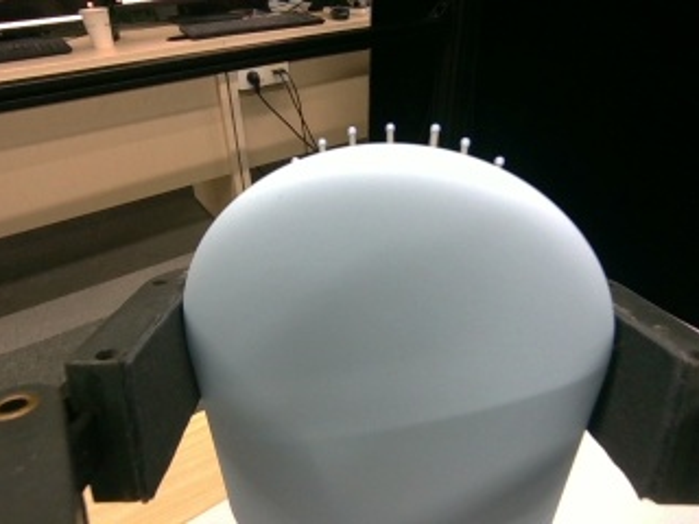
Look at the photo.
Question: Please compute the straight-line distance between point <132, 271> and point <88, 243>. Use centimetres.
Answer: 32 cm

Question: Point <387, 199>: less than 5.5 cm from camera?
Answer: nope

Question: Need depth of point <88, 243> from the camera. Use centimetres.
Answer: 184 cm

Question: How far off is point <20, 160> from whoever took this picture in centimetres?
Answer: 122 cm

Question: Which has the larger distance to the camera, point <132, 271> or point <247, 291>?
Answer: point <132, 271>

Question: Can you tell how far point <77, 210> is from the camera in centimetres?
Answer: 137 cm

